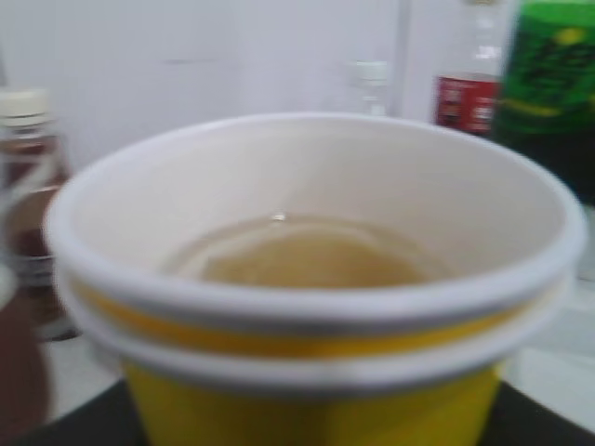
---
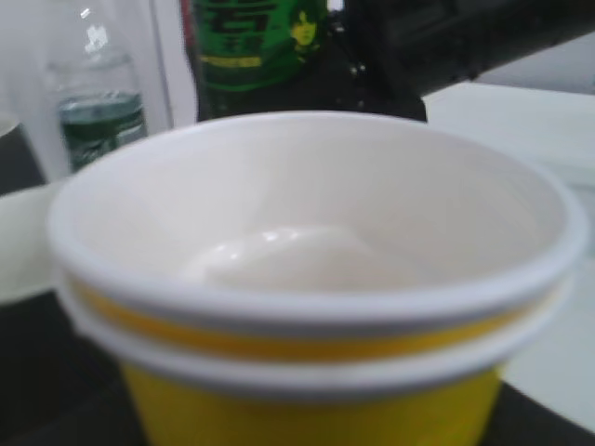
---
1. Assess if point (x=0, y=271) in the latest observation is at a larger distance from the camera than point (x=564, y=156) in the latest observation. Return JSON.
{"estimate": false}
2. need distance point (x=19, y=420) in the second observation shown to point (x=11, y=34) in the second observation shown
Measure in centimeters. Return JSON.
{"estimate_cm": 33.5}
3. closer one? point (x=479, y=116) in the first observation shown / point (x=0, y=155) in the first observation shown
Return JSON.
{"estimate": "point (x=0, y=155) in the first observation shown"}
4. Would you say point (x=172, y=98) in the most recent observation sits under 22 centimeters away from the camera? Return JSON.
{"estimate": false}
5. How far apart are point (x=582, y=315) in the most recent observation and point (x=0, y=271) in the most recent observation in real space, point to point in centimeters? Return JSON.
{"estimate_cm": 26.2}
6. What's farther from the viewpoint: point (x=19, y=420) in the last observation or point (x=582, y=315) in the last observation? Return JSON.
{"estimate": "point (x=582, y=315) in the last observation"}
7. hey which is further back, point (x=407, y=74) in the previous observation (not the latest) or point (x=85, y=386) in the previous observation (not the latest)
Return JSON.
{"estimate": "point (x=407, y=74) in the previous observation (not the latest)"}
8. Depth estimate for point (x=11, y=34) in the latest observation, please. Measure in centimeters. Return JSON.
{"estimate_cm": 37.0}
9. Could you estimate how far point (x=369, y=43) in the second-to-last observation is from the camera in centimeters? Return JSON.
{"estimate_cm": 48.2}
